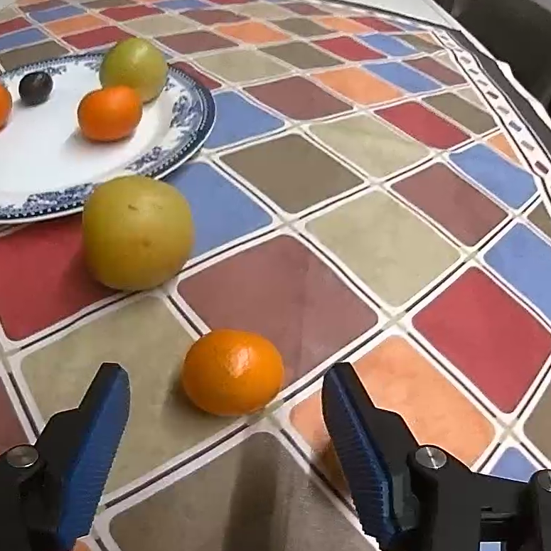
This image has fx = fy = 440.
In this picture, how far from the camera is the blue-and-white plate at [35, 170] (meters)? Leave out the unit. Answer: 0.244
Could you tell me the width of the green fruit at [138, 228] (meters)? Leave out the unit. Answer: 0.044
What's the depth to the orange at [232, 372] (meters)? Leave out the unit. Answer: 0.142
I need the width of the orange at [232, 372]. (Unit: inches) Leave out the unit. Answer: 1.4
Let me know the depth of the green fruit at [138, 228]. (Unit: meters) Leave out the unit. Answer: 0.162
